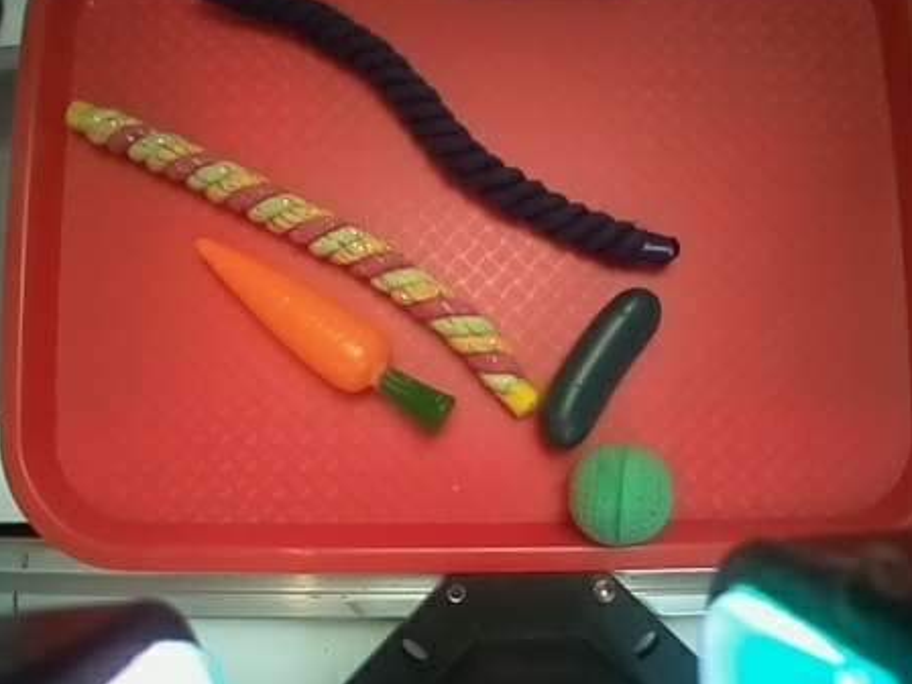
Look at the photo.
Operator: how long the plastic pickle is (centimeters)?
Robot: 7.1
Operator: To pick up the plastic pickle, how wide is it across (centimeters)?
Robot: 2.2
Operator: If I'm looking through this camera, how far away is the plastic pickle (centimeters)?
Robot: 26.3
